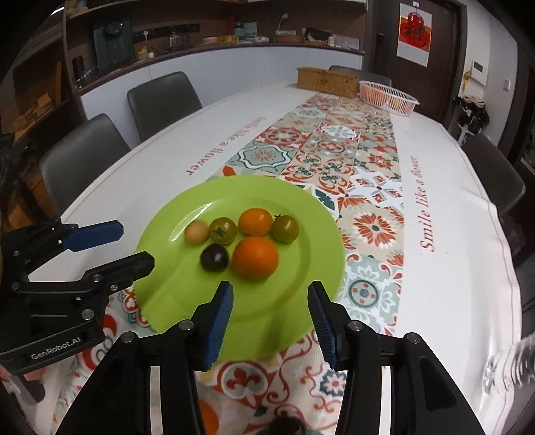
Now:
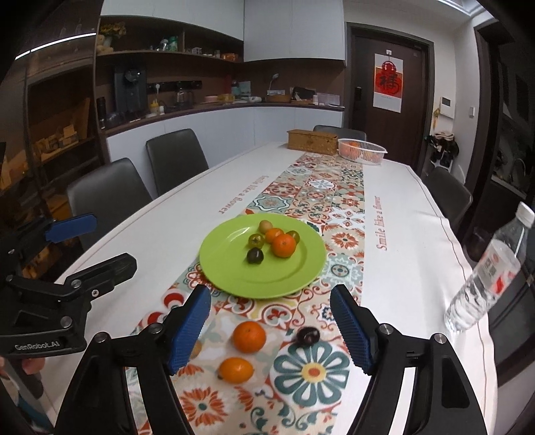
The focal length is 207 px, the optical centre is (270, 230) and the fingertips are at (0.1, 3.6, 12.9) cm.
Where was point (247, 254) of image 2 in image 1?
[202, 256]
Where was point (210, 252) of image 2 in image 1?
[155, 245]
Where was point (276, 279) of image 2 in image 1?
[250, 311]
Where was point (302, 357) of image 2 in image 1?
out of view
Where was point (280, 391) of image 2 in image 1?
out of view
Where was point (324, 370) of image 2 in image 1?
out of view
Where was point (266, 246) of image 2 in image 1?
[239, 239]
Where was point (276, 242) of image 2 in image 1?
[256, 234]
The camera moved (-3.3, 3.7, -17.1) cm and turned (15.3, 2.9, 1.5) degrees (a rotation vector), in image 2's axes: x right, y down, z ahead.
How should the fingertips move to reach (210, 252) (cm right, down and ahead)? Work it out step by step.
Match in image 1: (155, 245)
Lens distortion: too large to triangulate
Estimated depth ≈ 35.0 cm
Right of the camera ≈ -10.6 cm
Down from the camera ≈ 3.9 cm
Offset = (right, down, depth) - fingertips = (-10.6, 3.9, 35.0) - (0.1, 3.6, 12.9) = (-10.7, 0.3, 22.1) cm
Between the fingers? no
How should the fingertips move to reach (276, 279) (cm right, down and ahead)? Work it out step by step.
Match in image 1: (250, 311)
Lens distortion: small
Corrected for the turn = (250, 311) rotated by (-15.3, -2.9, -1.5) degrees = (238, 386)
Disparity in y = 386 - 279 = 107 px
Pixels from centre = 386 - 230 = 156 px
Depth = (focal length · move down - pixels from centre · move ahead) / disparity = (207 · 3.7 - 156 · (-17.1)) / 107 = (765.9 - (-2667.6)) / 107 = 3433.5 / 107 = 32.1 cm
Right of the camera ≈ 0.8 cm
Down from the camera ≈ 7.7 cm
Offset = (right, down, depth) - fingertips = (0.8, 7.7, 32.1) - (0.1, 3.6, 12.9) = (0.7, 4.1, 19.2) cm
Between the fingers? no
